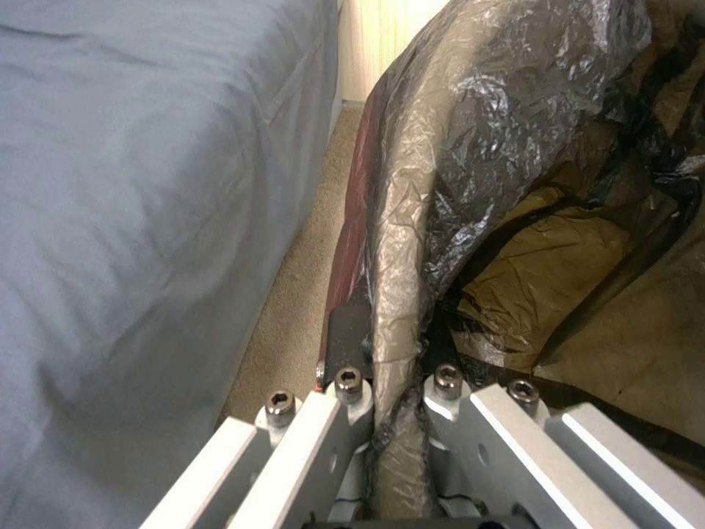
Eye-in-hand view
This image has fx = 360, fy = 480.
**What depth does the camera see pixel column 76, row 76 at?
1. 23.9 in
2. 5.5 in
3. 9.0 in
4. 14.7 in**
4. 14.7 in

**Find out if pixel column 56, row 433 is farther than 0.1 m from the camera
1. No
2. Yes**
2. Yes

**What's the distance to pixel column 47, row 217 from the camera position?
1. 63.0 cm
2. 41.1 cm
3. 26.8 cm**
3. 26.8 cm

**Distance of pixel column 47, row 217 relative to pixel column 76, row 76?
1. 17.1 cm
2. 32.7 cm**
1. 17.1 cm

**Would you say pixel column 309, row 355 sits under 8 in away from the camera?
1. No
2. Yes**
1. No

